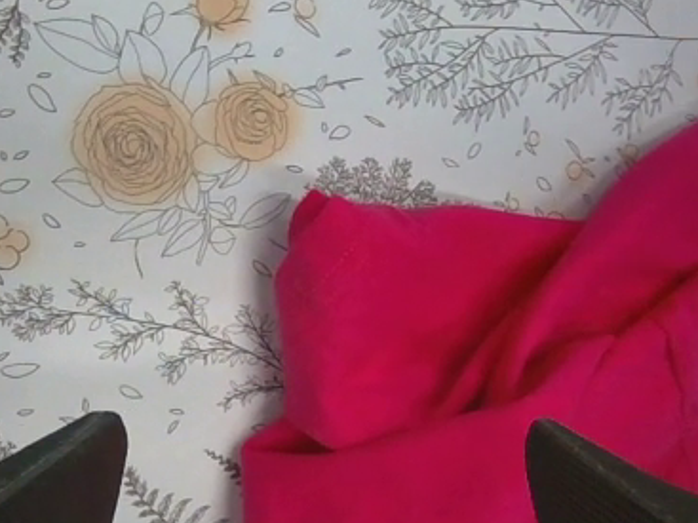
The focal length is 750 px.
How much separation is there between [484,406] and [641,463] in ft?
0.371

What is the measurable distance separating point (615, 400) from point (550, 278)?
0.064m

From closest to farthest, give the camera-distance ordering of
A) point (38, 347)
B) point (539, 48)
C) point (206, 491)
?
1. point (38, 347)
2. point (206, 491)
3. point (539, 48)

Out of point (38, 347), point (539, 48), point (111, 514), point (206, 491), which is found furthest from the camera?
point (539, 48)

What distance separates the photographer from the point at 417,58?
28.9 centimetres

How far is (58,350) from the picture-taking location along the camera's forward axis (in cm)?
23.6

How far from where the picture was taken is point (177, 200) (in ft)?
0.824

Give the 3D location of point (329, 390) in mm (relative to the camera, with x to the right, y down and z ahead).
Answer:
(-6, 43, 247)

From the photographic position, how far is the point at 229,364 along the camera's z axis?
0.864 ft

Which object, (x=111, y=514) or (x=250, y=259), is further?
(x=250, y=259)

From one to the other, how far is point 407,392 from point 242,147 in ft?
0.342

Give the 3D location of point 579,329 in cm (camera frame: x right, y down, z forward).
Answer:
(9.4, 2.8, 30.5)

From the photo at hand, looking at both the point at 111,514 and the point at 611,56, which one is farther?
the point at 611,56

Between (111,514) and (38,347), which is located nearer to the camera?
(111,514)

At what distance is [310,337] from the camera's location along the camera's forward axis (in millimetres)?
246

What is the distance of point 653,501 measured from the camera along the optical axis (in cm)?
9.6

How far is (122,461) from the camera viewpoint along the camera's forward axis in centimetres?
14.8

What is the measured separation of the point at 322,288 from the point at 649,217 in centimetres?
14.9

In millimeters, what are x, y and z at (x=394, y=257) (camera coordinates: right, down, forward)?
(15, -1, 254)

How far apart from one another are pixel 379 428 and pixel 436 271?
2.44 inches

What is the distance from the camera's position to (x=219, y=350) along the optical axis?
26.2cm

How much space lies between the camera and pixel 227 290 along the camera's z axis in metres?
0.261
